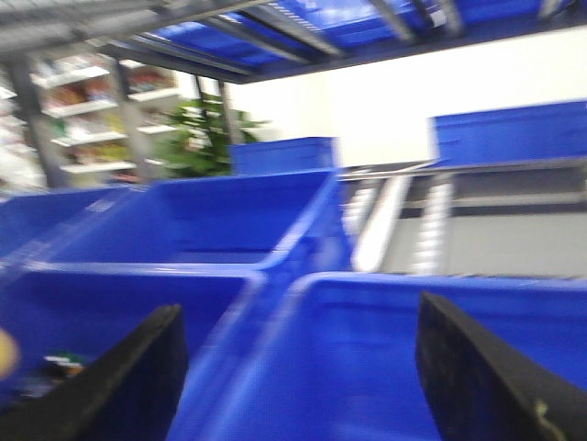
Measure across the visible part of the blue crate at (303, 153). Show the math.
Real span ≈ 47.0 cm
Edge pixels: (232, 161), (332, 151)
Apparent span = √((332 − 232)² + (161 − 151)²) = 100 px
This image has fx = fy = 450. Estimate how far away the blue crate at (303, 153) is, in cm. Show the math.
Depth = focal length × real span / apparent span = 450 × 47.0 / 100 = 211.5 cm
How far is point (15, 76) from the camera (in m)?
1.16
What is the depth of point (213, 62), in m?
1.87
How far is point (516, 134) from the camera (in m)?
1.32
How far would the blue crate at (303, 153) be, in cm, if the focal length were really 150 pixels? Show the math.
Depth = focal length × real span / apparent span = 150 × 47.0 / 100 = 70.5 cm
